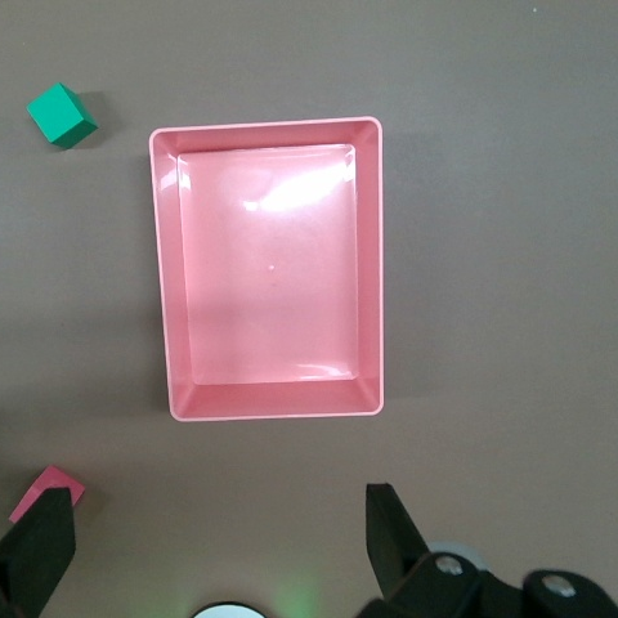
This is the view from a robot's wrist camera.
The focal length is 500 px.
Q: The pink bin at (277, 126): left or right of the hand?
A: right
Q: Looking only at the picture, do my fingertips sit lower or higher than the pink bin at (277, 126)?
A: lower
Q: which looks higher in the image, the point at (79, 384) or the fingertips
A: the point at (79, 384)
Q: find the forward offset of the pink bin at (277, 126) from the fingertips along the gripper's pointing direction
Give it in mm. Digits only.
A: 383
